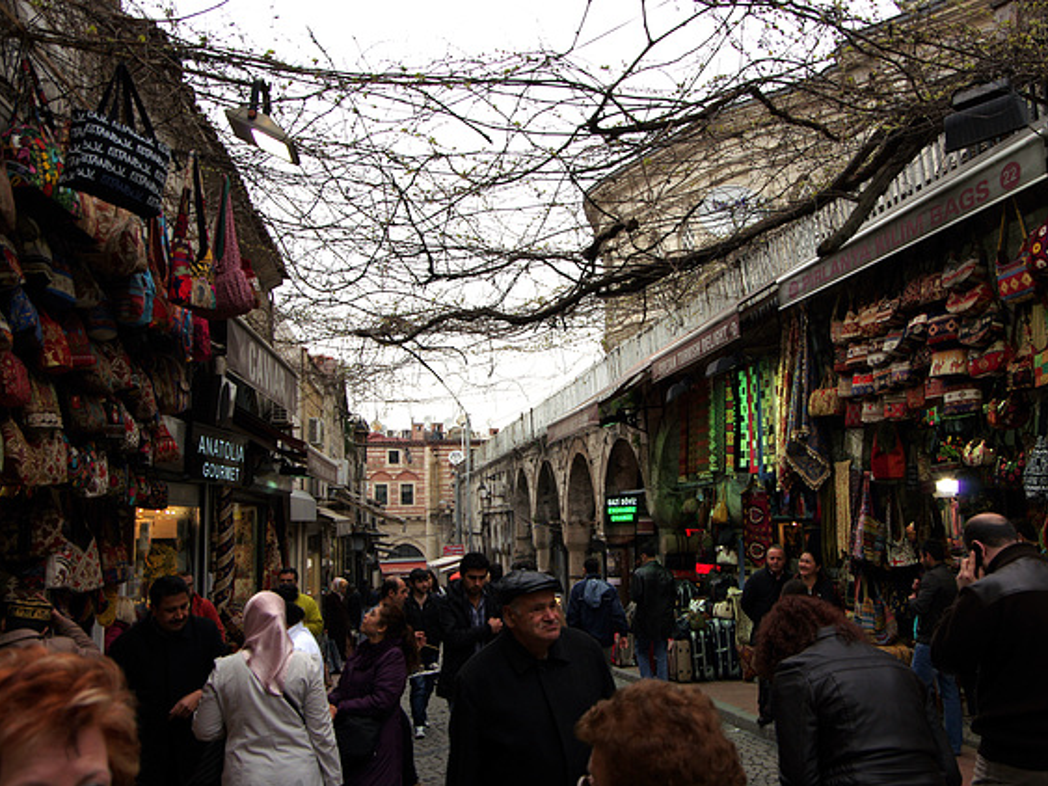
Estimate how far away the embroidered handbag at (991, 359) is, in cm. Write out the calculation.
Endpoints: (968, 358), (1008, 358)
Physical size ~ 27.3 cm
Size in pixels = 1008 - 968 = 40 px
Focal length ~ 970 px
Depth = focal length * physical size / size in pixels = 970 * 27.3 / 40 = 662.0 cm
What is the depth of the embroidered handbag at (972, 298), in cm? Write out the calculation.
Endpoints: (945, 308), (993, 292)
Physical size ~ 34.9 cm
Size in pixels = sqrt((993 - 945)**2 + (308 - 292)**2) = 51 px
Depth = focal length * physical size / size in pixels = 970 * 34.9 / 51 = 663.8 cm
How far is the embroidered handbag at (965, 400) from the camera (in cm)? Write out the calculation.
Endpoints: (943, 401), (982, 401)
Physical size ~ 27.6 cm
Size in pixels = 982 - 943 = 39 px
Depth = focal length * physical size / size in pixels = 970 * 27.6 / 39 = 686.5 cm
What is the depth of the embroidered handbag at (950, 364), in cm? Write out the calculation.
Endpoints: (930, 363), (967, 363)
Physical size ~ 26.6 cm
Size in pixels = 967 - 930 = 37 px
Depth = focal length * physical size / size in pixels = 970 * 26.6 / 37 = 697.4 cm
